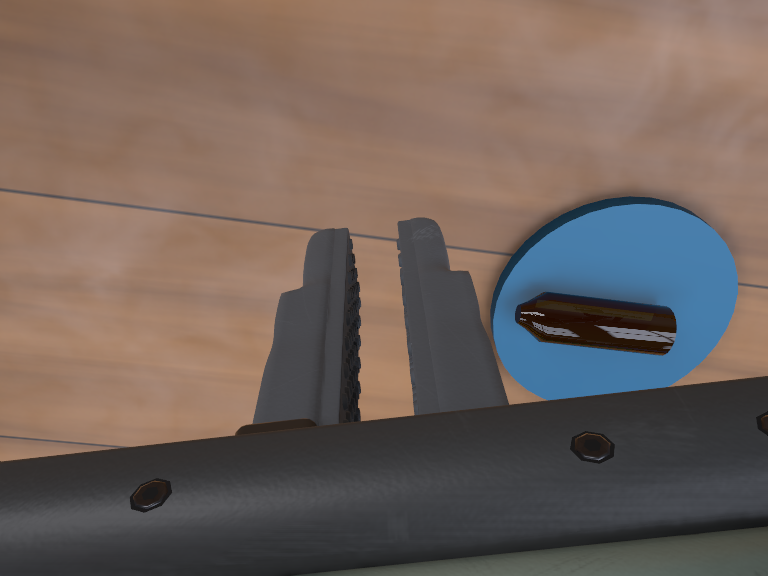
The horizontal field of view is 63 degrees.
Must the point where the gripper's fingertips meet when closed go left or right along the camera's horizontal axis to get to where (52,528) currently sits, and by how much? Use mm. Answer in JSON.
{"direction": "left", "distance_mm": 35}

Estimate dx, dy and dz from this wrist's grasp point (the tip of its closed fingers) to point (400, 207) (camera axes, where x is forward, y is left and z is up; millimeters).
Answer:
(99, -9, 26)

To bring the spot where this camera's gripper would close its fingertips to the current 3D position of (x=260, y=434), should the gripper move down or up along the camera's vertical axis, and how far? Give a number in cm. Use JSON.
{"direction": "down", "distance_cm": 2.6}

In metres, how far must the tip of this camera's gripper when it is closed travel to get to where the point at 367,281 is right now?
0.12

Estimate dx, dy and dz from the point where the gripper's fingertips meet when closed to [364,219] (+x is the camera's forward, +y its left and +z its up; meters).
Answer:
(0.101, 0.007, 0.021)

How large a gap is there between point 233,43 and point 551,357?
0.19m

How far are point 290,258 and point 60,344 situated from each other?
12.0cm

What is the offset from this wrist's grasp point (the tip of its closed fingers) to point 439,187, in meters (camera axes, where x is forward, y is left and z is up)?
(0.095, -0.025, 0.034)

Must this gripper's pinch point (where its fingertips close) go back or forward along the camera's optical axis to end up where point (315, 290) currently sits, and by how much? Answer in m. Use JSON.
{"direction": "back", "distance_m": 0.033}

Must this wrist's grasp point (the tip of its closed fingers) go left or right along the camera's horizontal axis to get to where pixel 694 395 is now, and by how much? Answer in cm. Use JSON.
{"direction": "right", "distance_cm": 3.9}

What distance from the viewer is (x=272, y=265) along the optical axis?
0.28m

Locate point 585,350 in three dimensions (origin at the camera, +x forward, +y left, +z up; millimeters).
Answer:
(294, -95, -29)

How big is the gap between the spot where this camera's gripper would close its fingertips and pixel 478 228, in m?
0.11

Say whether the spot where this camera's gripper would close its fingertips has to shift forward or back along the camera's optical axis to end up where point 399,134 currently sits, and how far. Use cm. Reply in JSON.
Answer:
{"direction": "forward", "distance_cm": 8.3}

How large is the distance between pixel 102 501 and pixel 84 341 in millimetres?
246

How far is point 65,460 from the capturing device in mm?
78

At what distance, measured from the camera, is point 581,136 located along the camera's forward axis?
249 mm

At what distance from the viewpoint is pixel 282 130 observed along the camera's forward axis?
0.802 ft

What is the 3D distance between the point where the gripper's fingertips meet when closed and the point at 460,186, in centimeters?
10.6

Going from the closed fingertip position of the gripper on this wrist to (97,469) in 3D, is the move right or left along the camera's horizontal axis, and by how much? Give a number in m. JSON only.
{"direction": "left", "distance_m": 0.033}
